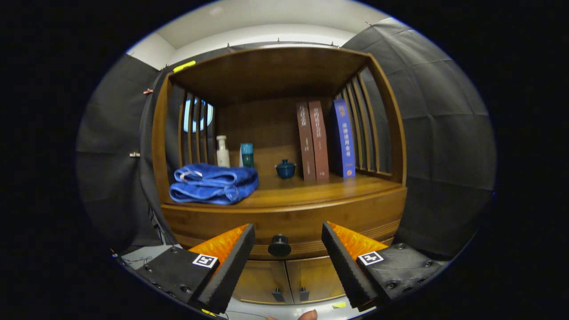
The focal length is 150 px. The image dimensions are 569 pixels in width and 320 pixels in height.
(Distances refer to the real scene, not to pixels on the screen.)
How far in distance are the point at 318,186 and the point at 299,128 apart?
203mm

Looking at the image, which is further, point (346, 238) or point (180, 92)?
point (180, 92)

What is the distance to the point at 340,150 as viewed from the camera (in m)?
0.41

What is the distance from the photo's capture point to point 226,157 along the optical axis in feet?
1.49

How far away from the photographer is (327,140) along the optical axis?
523mm

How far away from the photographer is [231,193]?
243 mm

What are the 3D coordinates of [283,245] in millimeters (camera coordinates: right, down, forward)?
(-7, 135, 185)

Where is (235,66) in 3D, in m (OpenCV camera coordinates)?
(-0.137, -0.297, 0.274)

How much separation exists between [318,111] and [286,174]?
0.25 metres

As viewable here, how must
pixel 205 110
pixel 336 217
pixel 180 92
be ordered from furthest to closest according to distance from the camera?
1. pixel 180 92
2. pixel 205 110
3. pixel 336 217

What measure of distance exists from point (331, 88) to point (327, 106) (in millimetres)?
115

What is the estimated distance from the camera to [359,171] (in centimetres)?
43.9

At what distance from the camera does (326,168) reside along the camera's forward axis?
421 millimetres

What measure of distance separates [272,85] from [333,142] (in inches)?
12.32

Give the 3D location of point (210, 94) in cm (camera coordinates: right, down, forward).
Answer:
(-27.4, -29.3, 40.5)

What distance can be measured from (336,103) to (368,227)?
0.39 metres

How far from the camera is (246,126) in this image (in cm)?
57.1

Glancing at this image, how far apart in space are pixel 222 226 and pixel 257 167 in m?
0.38

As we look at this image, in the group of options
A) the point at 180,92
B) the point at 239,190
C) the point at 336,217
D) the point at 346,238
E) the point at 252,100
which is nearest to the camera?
the point at 346,238

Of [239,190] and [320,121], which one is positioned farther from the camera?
[320,121]

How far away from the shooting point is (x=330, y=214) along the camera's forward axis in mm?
222

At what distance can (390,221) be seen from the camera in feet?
0.74

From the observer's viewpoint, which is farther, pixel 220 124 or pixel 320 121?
pixel 220 124
